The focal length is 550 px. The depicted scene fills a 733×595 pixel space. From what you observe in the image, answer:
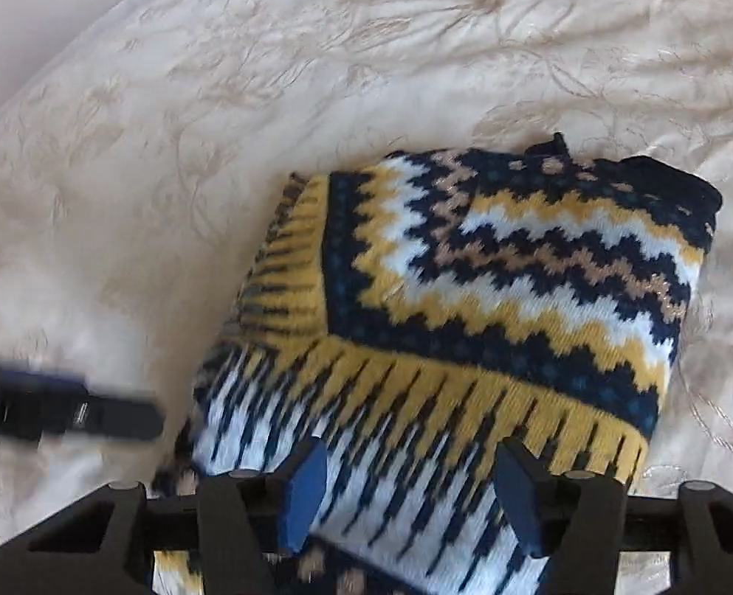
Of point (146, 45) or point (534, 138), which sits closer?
point (534, 138)

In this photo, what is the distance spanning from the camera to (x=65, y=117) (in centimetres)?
46.4

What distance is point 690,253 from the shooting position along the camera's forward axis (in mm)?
212

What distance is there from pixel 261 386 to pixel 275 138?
21.4cm

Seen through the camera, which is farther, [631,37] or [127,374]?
[631,37]

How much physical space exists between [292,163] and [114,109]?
0.739 ft

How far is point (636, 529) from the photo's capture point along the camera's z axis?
7.9cm

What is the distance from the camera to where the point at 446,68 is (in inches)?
14.47

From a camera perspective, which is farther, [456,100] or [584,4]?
[584,4]

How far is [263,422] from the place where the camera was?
21.0 centimetres

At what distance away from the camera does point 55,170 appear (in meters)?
0.419

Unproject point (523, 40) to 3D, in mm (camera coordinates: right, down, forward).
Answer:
(115, -197, 372)

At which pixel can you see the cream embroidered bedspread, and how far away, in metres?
(551, 24), 0.378 metres

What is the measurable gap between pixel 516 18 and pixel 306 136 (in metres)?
0.196

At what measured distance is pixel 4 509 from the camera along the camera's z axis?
26.2 centimetres

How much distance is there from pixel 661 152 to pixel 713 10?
22.3 cm

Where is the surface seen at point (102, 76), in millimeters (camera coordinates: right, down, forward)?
(-278, -231, 492)

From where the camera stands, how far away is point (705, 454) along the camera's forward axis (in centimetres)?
19.1
